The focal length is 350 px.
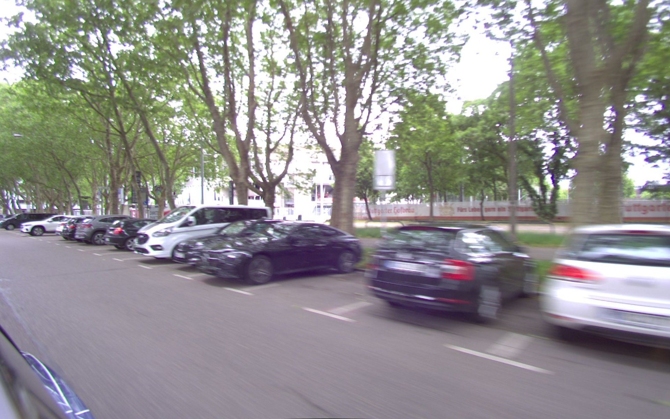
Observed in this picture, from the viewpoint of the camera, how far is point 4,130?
3802 centimetres

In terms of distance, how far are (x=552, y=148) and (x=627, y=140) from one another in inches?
308

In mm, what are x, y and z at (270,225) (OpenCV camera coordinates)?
(-1643, 458, 9622)

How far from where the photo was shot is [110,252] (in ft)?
45.9

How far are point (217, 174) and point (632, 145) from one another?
46168 mm

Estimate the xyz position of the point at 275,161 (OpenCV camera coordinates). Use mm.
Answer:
(-4597, -3870, 29598)

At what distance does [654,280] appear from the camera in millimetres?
3422

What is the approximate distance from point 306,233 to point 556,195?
2984 centimetres

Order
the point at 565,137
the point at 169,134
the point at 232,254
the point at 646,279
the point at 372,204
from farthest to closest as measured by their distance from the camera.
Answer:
1. the point at 372,204
2. the point at 169,134
3. the point at 565,137
4. the point at 232,254
5. the point at 646,279

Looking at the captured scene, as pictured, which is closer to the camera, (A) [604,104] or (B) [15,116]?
(A) [604,104]

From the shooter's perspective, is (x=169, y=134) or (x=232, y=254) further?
(x=169, y=134)

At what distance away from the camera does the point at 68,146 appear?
3717cm

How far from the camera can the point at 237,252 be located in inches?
293

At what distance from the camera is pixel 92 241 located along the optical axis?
1800cm

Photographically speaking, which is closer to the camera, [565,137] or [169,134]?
[565,137]

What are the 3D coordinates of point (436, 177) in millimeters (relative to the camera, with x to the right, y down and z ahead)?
(13160, -3683, 43096)

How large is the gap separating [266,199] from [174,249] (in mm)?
17896

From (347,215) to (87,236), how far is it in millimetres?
14154

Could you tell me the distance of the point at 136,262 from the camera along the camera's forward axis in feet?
35.9

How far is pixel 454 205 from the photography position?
135ft

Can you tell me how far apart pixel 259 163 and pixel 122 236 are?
1289 centimetres

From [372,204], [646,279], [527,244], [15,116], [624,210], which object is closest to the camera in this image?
[646,279]

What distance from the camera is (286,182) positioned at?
30.1 meters
